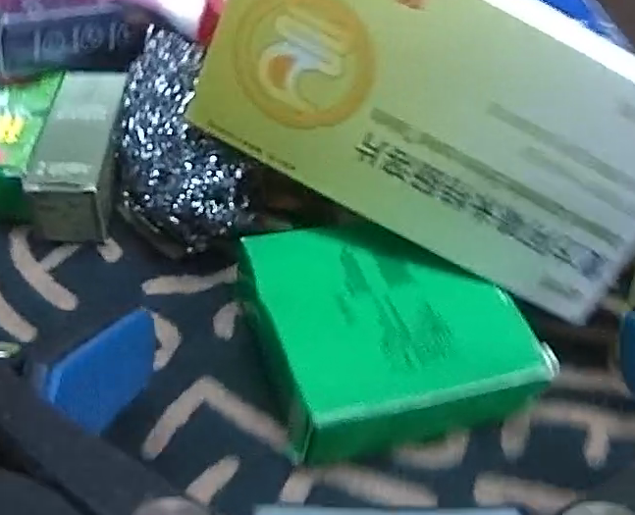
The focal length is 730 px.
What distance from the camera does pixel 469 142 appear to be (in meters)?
0.164

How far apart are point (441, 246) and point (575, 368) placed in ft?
0.166

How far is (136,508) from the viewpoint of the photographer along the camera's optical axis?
0.067 m

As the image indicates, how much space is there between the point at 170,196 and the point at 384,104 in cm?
6.5

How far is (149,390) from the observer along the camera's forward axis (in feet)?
0.567

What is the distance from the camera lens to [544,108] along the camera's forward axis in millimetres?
155

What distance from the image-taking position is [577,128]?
15.6cm

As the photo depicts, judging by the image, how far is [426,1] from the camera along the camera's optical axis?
0.149m

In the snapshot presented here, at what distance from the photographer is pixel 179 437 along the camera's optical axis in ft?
0.540

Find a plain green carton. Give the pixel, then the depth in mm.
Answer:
[396,342], 167 mm

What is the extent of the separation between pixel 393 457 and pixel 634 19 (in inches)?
8.84

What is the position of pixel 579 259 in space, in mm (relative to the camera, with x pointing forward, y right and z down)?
(172, 64, 2)

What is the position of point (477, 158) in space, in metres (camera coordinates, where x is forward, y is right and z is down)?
(0.166, 0.037, -0.023)

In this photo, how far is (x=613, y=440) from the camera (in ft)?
0.557

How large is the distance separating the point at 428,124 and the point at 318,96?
2.7 centimetres

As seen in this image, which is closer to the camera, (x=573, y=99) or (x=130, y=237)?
(x=573, y=99)
